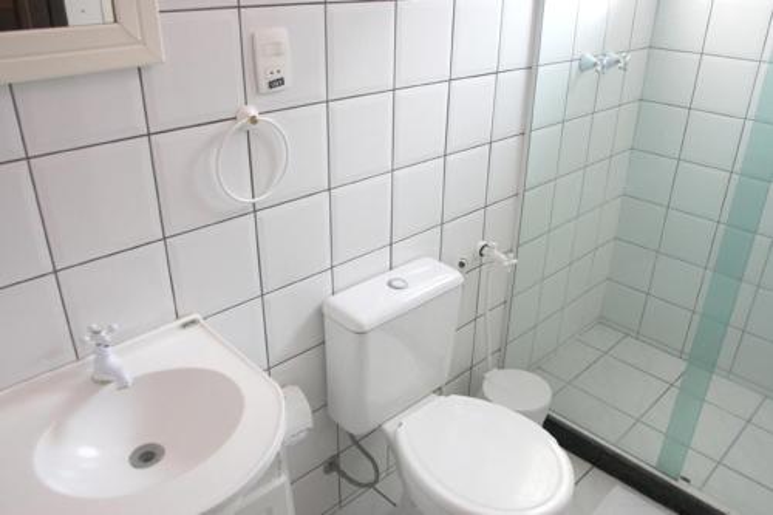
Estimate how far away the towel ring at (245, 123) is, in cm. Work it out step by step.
Opposite edges: (275, 120), (226, 196)
Physical size ≈ 17.2 cm
Apparent size = √((275 - 226)² + (196 - 120)²) = 90 px
Focal length ≈ 630 px
Distance from the camera = focal length × physical size / apparent size = 630 × 17.2 / 90 = 120.4 cm
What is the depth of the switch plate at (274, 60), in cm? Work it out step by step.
Opposite edges: (269, 27), (274, 92)
Physical size ≈ 12.3 cm
Apparent size = √((274 - 269)² + (92 - 27)²) = 65 px
Distance from the camera = focal length × physical size / apparent size = 630 × 12.3 / 65 = 119.2 cm
